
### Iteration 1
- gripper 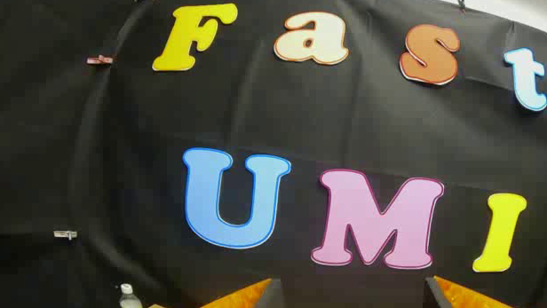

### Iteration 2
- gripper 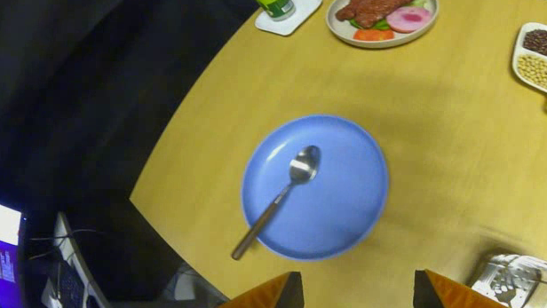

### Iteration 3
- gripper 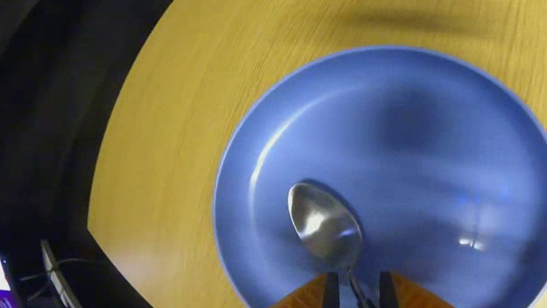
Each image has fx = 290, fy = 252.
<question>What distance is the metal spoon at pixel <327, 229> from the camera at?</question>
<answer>Estimated at 167 millimeters.</answer>
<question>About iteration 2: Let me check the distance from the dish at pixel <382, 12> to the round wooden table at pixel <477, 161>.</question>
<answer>Best guess: 326 millimeters.</answer>
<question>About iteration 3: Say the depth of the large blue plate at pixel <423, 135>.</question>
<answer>About 147 millimeters from the camera.</answer>
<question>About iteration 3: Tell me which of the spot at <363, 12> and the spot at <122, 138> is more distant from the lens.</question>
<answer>I think the spot at <122, 138>.</answer>
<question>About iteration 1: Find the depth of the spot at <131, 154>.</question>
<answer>Around 917 millimeters.</answer>
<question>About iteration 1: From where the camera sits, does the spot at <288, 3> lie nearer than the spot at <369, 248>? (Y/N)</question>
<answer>N</answer>
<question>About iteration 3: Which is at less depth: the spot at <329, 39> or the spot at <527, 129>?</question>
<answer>The nearer one is the spot at <527, 129>.</answer>
